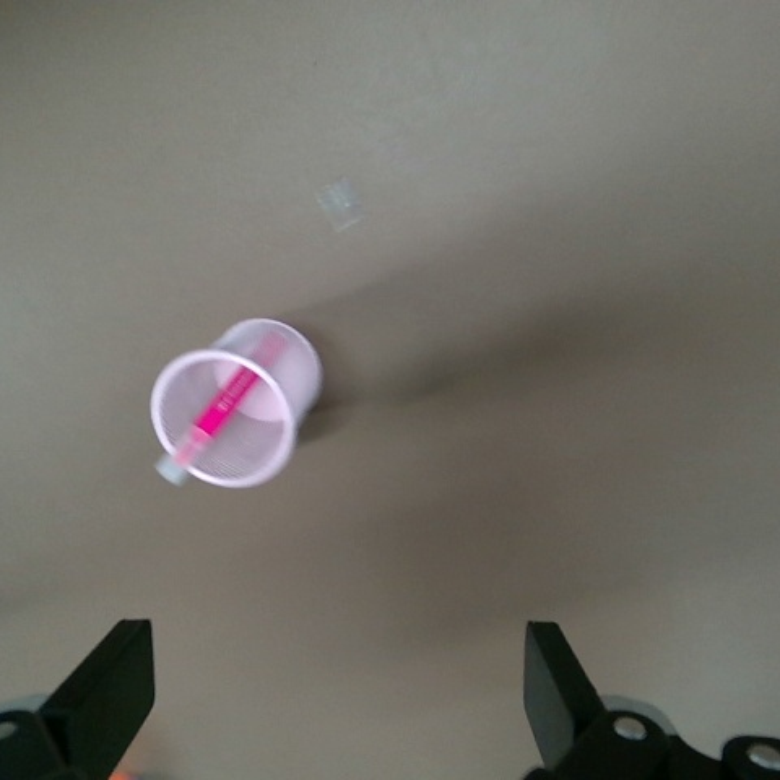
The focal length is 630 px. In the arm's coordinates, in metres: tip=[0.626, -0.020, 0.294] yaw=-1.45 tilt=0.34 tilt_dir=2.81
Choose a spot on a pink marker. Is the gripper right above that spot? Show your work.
Pink marker: at (187, 446)
Going straight down, the gripper lands at: (431, 320)
Error right in the picture ≈ -0.147 m
Error up in the picture ≈ -0.061 m
Picture right, in the arm's axes = (cos(yaw), sin(yaw)) = (cos(-1.45), sin(-1.45)) = (0.121, -0.993)
Picture up, in the arm's axes = (-sin(yaw), cos(yaw)) = (0.993, 0.121)
Move = error right × picture right + error up × picture up = -0.147 × (0.121, -0.993) + (-0.061) × (0.993, 0.121) = (-0.078, 0.139) m
Target = tip + move = (0.626, -0.020) + (-0.078, 0.139) = (0.548, 0.119) m
Length of the move = √((-0.078)² + 0.139²) = 0.159 m
Lined up (within 0.02 m)? 0.159 ≥ 0.02, so no
